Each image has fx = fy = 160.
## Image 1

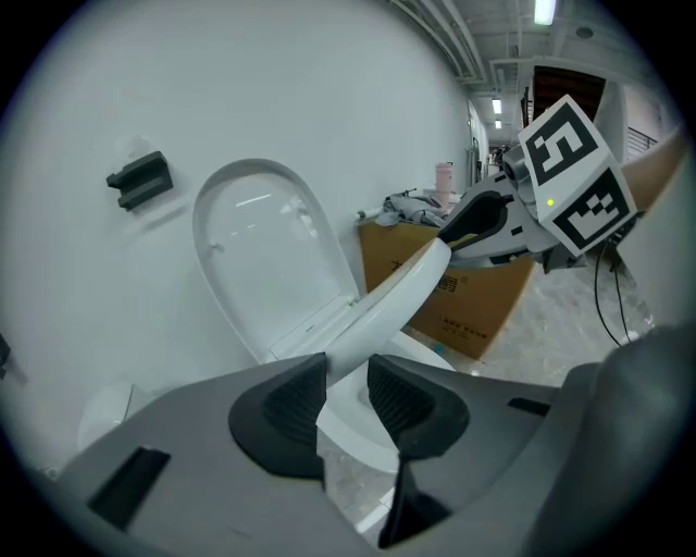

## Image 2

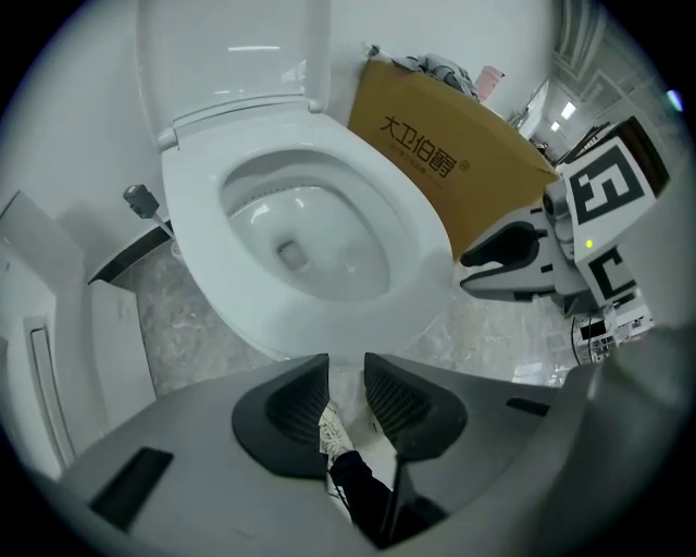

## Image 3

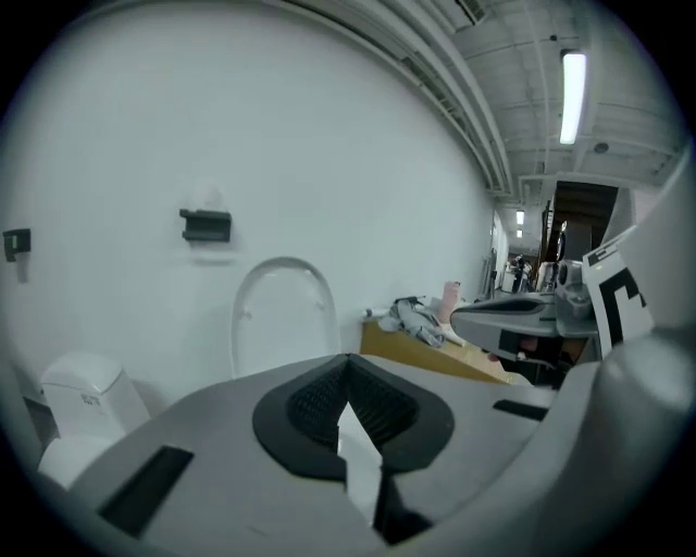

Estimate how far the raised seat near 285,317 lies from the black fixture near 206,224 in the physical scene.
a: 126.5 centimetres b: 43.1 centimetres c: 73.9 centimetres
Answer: b
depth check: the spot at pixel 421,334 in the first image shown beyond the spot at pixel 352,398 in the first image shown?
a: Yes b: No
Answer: a
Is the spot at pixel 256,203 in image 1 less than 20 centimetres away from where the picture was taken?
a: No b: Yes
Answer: a
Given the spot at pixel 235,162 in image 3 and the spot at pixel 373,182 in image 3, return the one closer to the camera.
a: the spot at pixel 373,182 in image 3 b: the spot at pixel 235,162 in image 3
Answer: b
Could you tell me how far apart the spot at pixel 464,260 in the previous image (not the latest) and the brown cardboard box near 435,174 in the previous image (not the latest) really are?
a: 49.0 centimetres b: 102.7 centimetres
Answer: a
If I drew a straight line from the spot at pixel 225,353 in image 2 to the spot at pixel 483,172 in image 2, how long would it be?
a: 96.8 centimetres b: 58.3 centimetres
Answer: a
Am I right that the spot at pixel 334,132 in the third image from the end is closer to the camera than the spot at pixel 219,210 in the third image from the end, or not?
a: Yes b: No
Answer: b
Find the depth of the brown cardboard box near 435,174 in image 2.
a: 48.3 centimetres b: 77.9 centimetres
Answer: a
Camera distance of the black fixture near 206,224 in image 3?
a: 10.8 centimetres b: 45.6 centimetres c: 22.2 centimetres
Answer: b
